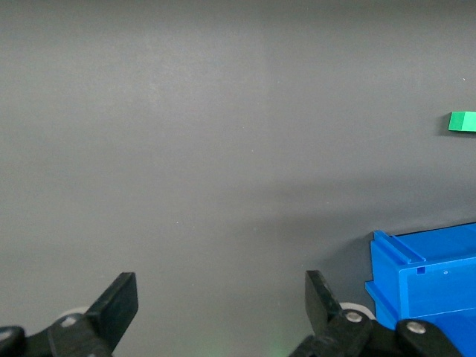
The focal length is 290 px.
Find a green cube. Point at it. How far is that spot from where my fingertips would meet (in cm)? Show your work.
Where the fingertips would meet: pixel (222, 290), depth: about 16.4 cm
Green cube: pixel (462, 120), depth: about 53.4 cm
Ahead = object depth - fingertip depth = 53.4 - 16.4 = 37.0 cm
Right of the fingertips: about 42.5 cm
Down from the fingertips: about -17.6 cm
Total distance = sqrt(ahead^2 + right^2 + down^2) = sqrt(37.0^2 + 42.5^2 + (-17.6)^2) = 59.0 cm
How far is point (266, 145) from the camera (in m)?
0.563
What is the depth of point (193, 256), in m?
0.609
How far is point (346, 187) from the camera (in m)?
0.582
